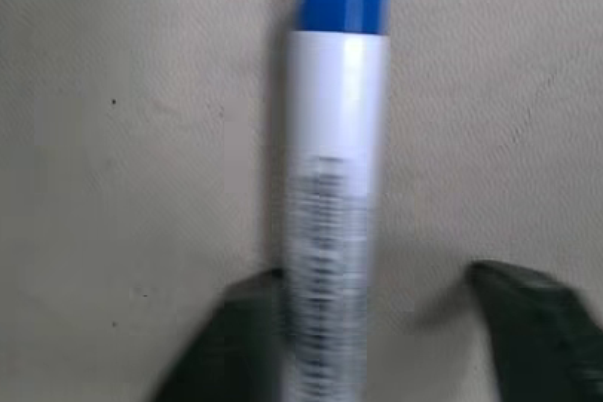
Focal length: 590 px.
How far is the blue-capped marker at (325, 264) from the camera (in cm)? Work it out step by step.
Physical span ≈ 1.5 cm
Opposite edges: (283, 262), (368, 267)
Apparent span = √((368 − 283)² + (267 − 262)²) = 85 px
Distance from the camera = focal length × physical span / apparent span = 590 × 1.5 / 85 = 10.4 cm
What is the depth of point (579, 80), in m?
0.100
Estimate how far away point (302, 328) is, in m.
0.104
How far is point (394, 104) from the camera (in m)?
0.101
